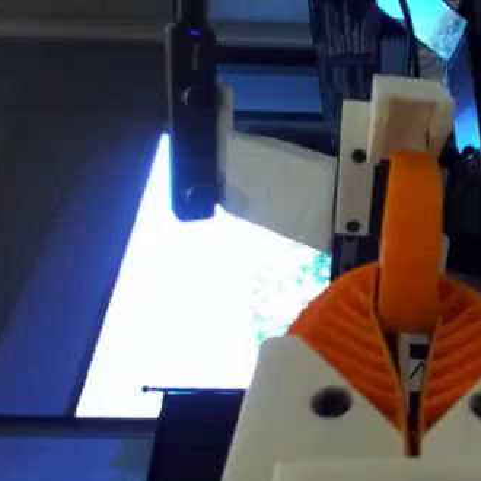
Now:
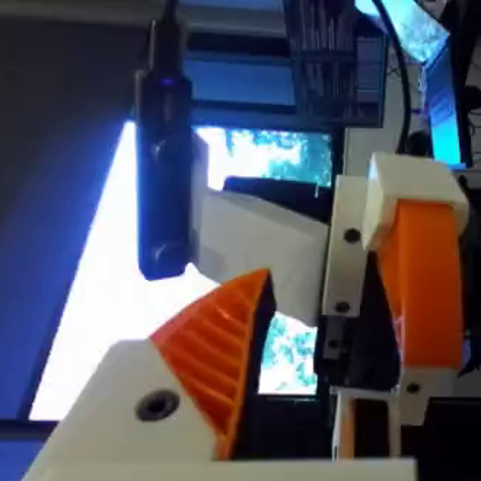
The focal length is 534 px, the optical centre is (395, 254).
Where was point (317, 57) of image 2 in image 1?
[342, 61]
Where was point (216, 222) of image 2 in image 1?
[240, 162]
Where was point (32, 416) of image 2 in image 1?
[79, 412]
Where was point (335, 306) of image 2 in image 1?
[347, 226]
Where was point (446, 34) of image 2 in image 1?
[464, 23]
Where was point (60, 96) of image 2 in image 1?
[100, 111]
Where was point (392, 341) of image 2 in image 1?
hidden
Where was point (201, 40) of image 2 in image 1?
[232, 52]
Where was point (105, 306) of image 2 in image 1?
[144, 310]
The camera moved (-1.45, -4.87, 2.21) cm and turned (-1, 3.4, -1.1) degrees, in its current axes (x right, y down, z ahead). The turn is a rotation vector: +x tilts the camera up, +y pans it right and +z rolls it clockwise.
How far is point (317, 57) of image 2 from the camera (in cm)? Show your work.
Match in image 1: (342, 61)
Lens distortion: small
With the camera's turn undone = (342, 61) rotated by (1, -3.4, 1.1) degrees = (313, 48)
Disparity in y = 48 − 57 = -9 px, too small to triangulate
Estimated depth ≈ 206.1 cm
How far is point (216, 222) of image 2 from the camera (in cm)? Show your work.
Match in image 1: (240, 162)
Lens distortion: small
With the camera's turn undone = (240, 162) rotated by (1, -3.4, 1.1) degrees = (206, 147)
Disparity in y = 147 − 222 = -75 px
Pixels from centre = 147 − 254 = -107 px
Depth = (focal length × move down − pixels from centre × move ahead) / disparity = (534 × (-4.87) − (-107) × 2.21) / (-75) = (-2600.58 − (-236.47)) / (-75) = -2364.11 / (-75) = 31.5 cm
